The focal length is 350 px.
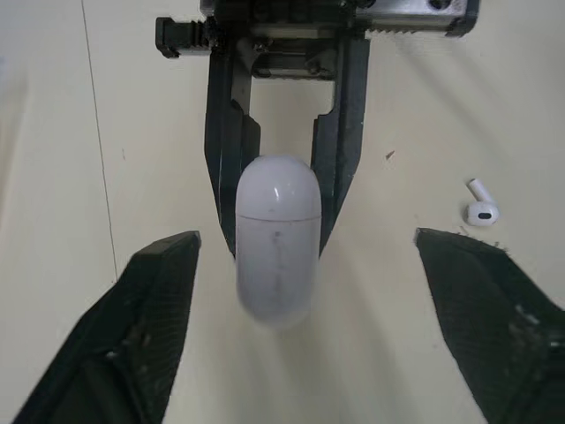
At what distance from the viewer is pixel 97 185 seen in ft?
1.000

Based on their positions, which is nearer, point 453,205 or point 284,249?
point 284,249

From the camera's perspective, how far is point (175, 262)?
0.269 feet

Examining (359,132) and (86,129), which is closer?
(359,132)

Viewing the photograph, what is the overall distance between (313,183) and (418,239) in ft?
0.115

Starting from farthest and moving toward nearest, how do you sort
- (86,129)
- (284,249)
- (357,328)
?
(86,129), (357,328), (284,249)

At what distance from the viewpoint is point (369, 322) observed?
7.99 inches

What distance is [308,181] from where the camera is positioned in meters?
0.089

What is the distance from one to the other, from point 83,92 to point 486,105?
36.6 centimetres

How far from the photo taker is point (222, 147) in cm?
11.2

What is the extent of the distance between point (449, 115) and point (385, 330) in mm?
150

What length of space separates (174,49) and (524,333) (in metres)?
0.128

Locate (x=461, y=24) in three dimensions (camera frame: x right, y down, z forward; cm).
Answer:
(5.3, -5.6, 10.2)

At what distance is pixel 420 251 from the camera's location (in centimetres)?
9.8

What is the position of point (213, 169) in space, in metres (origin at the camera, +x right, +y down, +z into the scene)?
(-0.022, -0.014, 0.112)

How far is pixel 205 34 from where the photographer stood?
4.42 inches

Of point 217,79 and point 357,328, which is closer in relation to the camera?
point 217,79

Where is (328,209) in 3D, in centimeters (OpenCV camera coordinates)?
(1.4, -0.1, 10.8)

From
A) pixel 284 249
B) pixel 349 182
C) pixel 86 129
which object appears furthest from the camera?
pixel 86 129

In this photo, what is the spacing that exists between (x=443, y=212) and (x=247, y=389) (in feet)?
0.530

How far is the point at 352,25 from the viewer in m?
0.103

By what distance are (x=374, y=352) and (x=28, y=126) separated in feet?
1.307

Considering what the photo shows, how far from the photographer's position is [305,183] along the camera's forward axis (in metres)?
0.088
